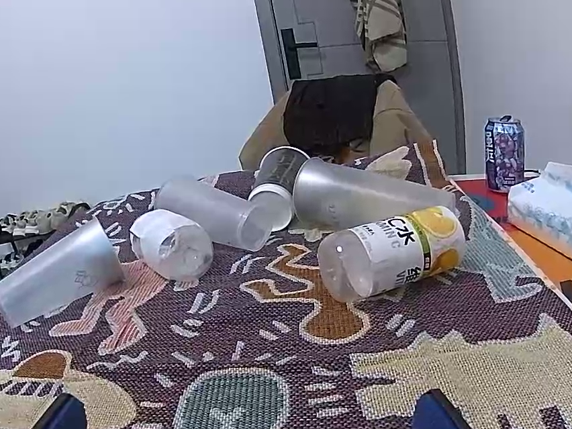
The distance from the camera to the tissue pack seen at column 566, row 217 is 34.1 centimeters.
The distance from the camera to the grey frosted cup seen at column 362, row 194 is 46.4 centimeters.
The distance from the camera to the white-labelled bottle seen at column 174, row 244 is 43.7 centimeters.
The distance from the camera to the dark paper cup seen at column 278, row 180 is 53.9 centimeters.
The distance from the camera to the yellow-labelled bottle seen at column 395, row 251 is 33.5 centimeters.
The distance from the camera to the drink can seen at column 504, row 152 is 51.1 centimeters.
